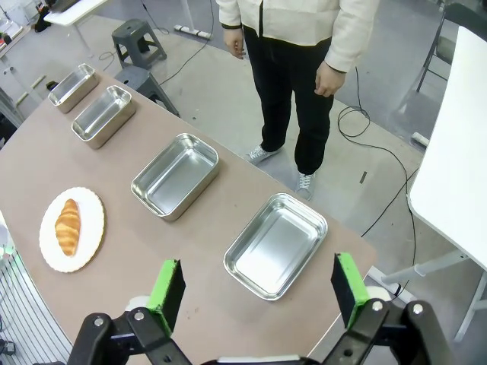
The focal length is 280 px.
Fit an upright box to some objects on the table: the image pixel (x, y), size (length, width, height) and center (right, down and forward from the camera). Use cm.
rectangular metal tray: [269, 254]; [18.9, 13.3, 4.0]; [6.2, 12.3, 51.3] cm
rectangular metal tray: [170, 182]; [19.2, 14.6, 5.4]; [-14.2, -1.3, 59.6] cm

